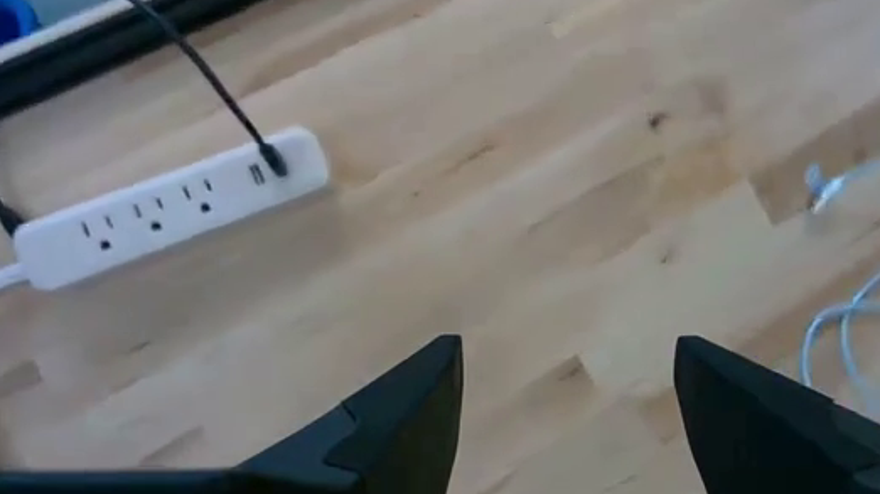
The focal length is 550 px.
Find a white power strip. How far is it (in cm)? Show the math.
Pixel: (71, 243)
Edges: (20, 263), (324, 155)
Size in pixels = √((324 − 20)² + (263 − 155)²) = 323 px
Real size ≈ 18.0 cm
Depth = focal length × real size ÷ size in pixels = 550 × 18.0 ÷ 323 = 30.7 cm
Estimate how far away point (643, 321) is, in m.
0.389
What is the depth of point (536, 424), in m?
0.372
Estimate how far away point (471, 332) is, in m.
0.371
